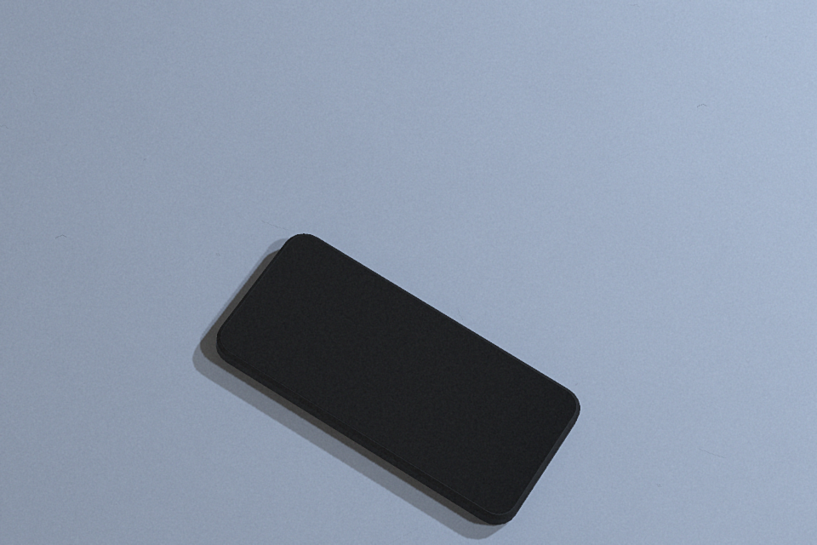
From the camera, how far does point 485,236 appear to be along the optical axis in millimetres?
1027

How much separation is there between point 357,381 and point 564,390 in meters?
0.09

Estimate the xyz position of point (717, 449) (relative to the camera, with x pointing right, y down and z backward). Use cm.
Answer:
(12.7, 7.2, -99.3)

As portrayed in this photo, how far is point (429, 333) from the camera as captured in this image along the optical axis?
3.253ft

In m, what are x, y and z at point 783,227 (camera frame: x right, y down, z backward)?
(0.162, -0.019, -1.049)

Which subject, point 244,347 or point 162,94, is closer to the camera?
point 244,347

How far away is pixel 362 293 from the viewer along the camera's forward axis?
1.00 meters

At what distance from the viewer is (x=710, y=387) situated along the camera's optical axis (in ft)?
3.30

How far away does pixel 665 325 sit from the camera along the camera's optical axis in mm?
1018

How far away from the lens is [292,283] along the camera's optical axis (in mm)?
994

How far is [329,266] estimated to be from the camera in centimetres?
100.0

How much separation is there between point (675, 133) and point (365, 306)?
0.560ft

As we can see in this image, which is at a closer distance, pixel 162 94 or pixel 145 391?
pixel 145 391

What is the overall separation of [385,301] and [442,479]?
82 millimetres

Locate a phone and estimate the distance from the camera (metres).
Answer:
[399, 378], 0.979 metres

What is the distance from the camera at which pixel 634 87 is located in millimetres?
1075
